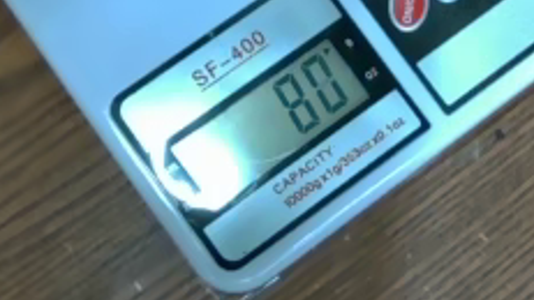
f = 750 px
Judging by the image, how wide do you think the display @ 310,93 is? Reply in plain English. Best guess: 0.020 m.
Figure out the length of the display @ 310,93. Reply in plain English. Probably 0.052 m.
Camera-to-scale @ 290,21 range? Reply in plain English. I'd say 0.205 m.
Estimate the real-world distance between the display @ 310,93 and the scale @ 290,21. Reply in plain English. About 0.020 m, straight-line.
